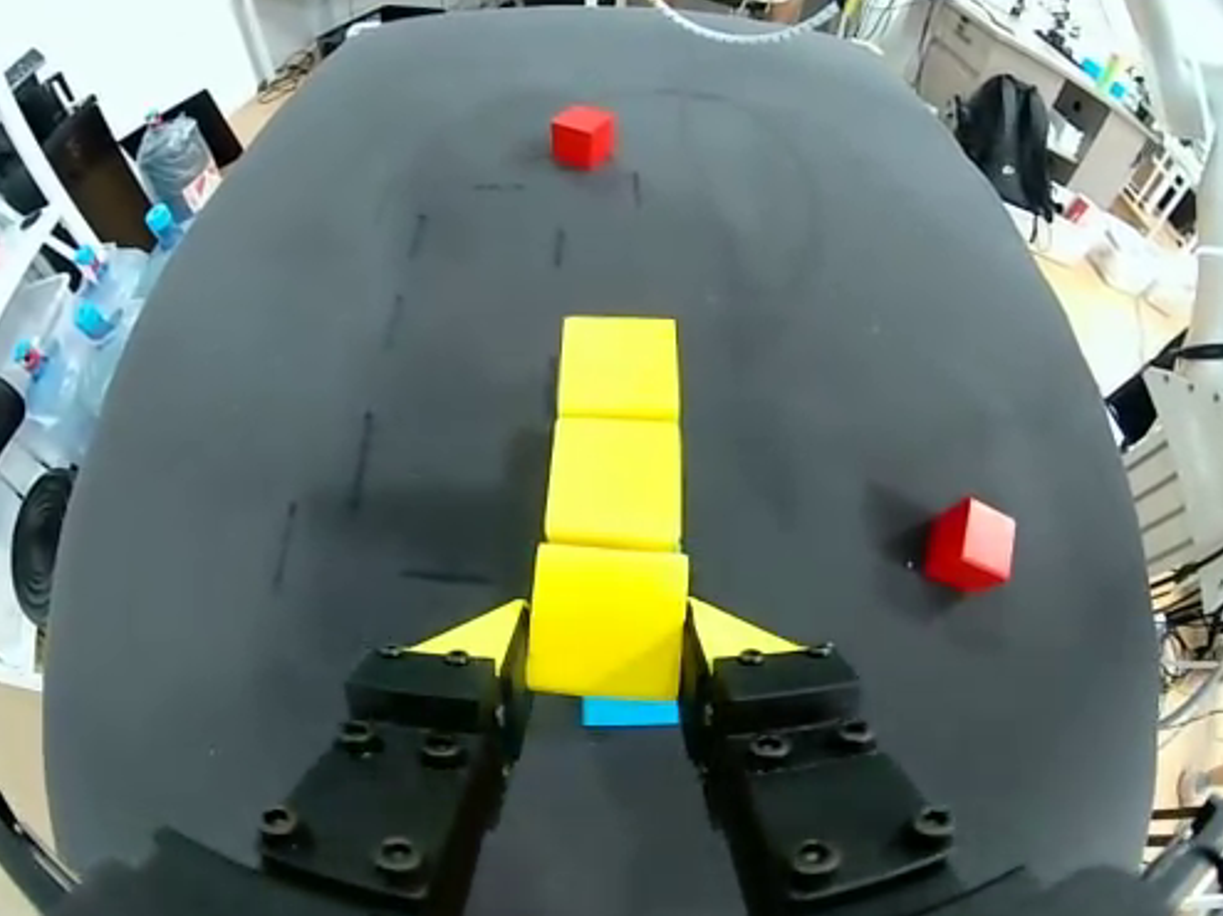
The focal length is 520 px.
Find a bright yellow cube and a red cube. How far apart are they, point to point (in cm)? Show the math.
Bright yellow cube: at (615, 486), depth ≈ 11.7 cm
Red cube: at (971, 535), depth ≈ 17.4 cm
Offset in the image plane ≈ 15.5 cm
Depth offset = 17.4 - 11.7 = 5.7 cm
Total distance = sqrt(offset in the image plane^2 + depth offset^2) = sqrt(15.5^2 + 5.7^2) = 16.5 cm
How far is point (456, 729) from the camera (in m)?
0.069
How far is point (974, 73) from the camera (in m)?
1.157
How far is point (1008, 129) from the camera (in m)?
1.128
